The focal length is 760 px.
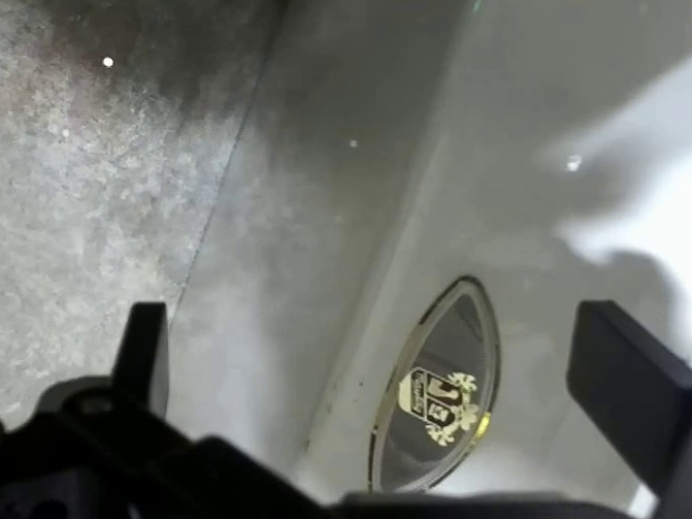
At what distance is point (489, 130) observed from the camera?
0.983 feet

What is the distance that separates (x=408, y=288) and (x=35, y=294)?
3.174ft

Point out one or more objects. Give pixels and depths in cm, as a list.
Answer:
- door [557,209]: 28.5 cm

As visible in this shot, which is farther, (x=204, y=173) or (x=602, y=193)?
(x=204, y=173)

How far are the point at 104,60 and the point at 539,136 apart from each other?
0.933m

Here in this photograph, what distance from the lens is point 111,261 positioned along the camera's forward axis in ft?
3.769

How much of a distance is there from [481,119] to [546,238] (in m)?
0.053

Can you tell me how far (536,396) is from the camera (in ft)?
0.920

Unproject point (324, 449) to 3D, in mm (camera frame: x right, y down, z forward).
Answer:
(-10, 83, 337)

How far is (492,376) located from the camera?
29.0 centimetres

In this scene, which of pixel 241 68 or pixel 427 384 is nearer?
pixel 427 384

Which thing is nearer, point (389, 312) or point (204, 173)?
point (389, 312)

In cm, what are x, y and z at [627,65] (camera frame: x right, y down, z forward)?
(9.7, -6.8, 27.9)

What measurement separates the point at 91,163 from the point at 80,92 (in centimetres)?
10.8

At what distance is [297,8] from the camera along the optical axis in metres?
1.042

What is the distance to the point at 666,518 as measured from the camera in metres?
0.090

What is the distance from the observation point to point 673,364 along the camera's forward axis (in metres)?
0.139

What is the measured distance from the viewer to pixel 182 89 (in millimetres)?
1117
